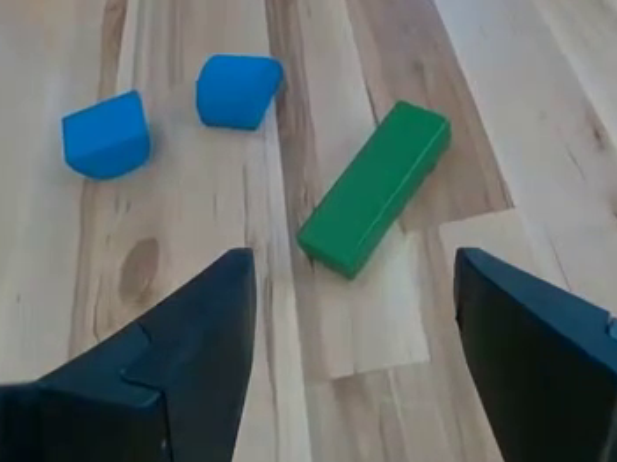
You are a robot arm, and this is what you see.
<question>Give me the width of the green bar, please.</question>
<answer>2.7cm</answer>
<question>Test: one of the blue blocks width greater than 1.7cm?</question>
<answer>Yes</answer>
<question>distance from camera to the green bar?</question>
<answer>22.0cm</answer>
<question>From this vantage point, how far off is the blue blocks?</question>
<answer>26.0cm</answer>
